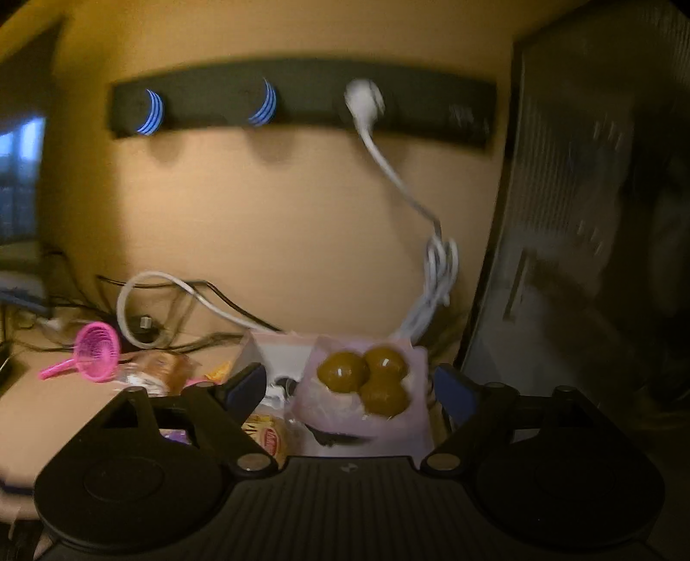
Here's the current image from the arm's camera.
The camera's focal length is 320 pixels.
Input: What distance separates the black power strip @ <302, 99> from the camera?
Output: 305 millimetres
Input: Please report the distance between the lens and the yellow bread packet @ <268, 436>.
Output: 258 millimetres
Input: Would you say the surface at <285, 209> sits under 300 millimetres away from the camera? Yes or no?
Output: no
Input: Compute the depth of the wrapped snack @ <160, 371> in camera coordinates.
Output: 356 millimetres
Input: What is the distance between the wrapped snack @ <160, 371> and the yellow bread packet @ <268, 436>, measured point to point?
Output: 200 millimetres
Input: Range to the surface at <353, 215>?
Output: 374 millimetres
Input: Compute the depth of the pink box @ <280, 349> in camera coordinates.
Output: 372 millimetres
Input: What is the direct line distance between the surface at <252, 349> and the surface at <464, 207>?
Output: 296 millimetres
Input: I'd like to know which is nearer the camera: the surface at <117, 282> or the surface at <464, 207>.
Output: the surface at <464, 207>
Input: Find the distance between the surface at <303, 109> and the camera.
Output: 312 millimetres
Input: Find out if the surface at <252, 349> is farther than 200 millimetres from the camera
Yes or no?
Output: yes
